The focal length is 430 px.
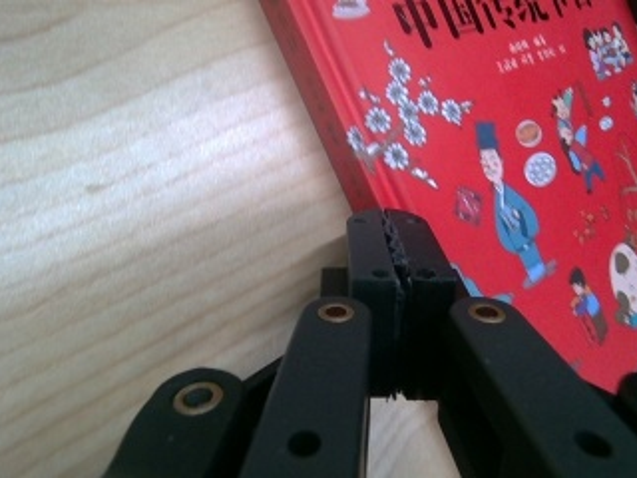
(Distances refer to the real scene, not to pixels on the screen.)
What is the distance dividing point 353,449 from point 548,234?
0.101 meters

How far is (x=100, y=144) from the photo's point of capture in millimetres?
89

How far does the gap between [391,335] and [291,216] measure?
43 mm

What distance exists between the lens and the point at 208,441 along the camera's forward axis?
0.171 ft

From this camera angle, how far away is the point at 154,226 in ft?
0.300

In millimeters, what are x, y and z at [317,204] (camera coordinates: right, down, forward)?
(0, -9, 110)

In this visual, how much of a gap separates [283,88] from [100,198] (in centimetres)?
5.1

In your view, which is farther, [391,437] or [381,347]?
[391,437]

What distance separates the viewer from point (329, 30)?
0.095 meters

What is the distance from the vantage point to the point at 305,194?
0.109 metres

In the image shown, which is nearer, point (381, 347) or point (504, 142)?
point (381, 347)

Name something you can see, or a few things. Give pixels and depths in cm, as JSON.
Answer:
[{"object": "red book", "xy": [534, 150], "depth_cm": 12.8}]

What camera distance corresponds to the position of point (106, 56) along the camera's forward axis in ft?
0.305

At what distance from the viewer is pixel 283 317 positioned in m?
0.101

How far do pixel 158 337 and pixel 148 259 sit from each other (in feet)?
0.052

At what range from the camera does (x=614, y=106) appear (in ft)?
0.537

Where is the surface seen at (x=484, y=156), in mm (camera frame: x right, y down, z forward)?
(44, -22, 113)

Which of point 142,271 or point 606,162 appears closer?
point 142,271
